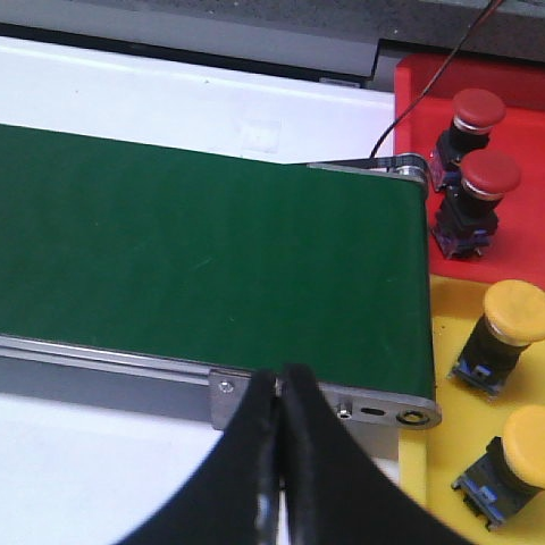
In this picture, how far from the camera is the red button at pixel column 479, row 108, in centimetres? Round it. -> 39 centimetres
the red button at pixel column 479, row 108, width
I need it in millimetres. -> 34 millimetres
